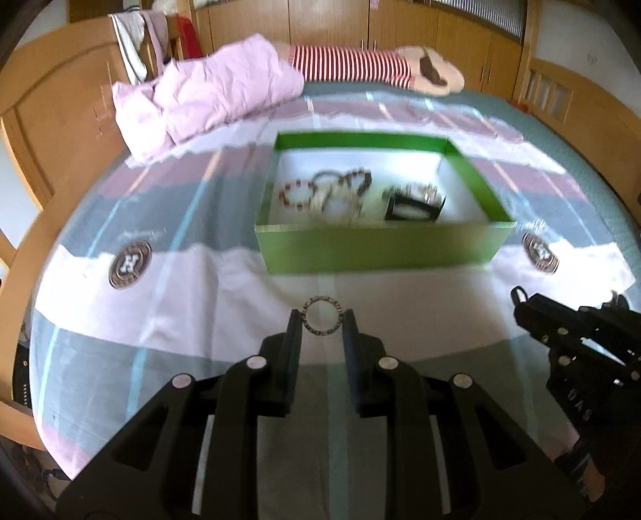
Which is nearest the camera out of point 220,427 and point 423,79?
point 220,427
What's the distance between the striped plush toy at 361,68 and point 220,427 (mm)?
1122mm
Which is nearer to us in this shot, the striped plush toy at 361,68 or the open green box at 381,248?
the open green box
